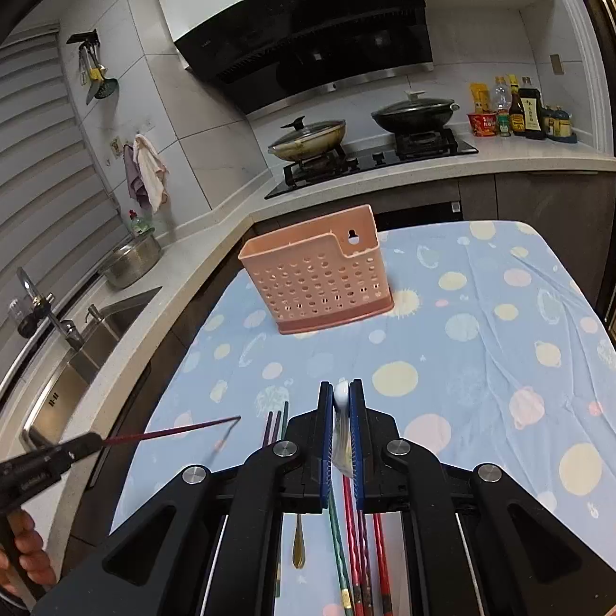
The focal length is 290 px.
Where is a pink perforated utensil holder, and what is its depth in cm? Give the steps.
Location: (317, 272)
Endpoints: (259, 291), (381, 256)
Size in pixels = sqrt((381 - 259)^2 + (291 - 256)^2) = 127 px
True size: about 17.7 cm
Distance = focal length * true size / size in pixels = 290 * 17.7 / 127 = 40.4 cm
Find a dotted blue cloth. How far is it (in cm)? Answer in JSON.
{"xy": [491, 360], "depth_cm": 31.1}
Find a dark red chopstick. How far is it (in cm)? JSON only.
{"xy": [383, 563], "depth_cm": 18.6}
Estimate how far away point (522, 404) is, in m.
0.257
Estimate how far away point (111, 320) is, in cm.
74.9
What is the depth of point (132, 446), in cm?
41.7
